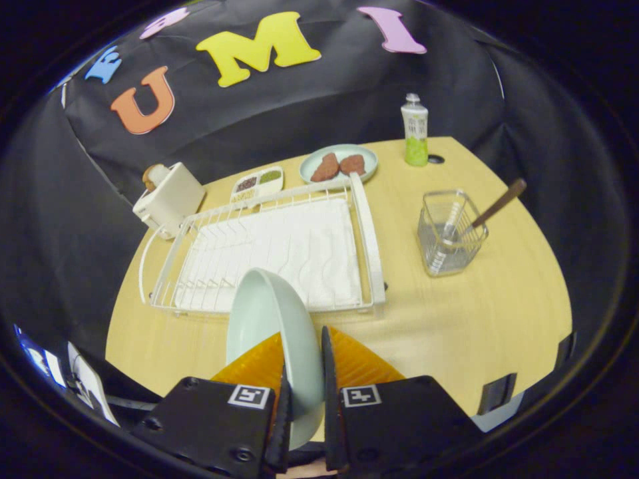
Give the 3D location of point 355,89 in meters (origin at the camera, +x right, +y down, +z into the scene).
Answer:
(0.130, -0.584, 0.541)

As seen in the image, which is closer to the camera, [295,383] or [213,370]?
[295,383]

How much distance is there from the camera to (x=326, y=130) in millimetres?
682

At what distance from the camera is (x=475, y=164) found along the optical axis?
0.453 meters

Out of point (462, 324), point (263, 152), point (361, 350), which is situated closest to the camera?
point (361, 350)

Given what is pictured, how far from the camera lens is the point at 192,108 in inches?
20.75

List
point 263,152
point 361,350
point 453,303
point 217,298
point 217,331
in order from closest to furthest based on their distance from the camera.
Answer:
point 361,350
point 453,303
point 217,331
point 217,298
point 263,152

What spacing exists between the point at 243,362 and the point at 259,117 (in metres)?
0.793

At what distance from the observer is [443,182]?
42.9cm

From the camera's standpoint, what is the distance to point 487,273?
26.7cm

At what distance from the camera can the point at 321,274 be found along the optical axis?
1.111 feet

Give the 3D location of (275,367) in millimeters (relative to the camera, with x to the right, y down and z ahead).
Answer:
(-21, 74, 88)

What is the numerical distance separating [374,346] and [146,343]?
48.9cm

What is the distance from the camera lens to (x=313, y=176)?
0.534 metres

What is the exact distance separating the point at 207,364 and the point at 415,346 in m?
0.332

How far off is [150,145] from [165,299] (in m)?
0.738

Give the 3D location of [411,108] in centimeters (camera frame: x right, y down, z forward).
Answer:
(21.0, -33.8, 35.6)

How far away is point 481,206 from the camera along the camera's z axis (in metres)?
0.357

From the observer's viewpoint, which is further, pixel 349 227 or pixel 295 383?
pixel 349 227

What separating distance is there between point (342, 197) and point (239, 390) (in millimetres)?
443

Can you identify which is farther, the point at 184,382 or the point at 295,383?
the point at 295,383

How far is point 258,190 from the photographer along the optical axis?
563mm

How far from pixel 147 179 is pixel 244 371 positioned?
643 mm
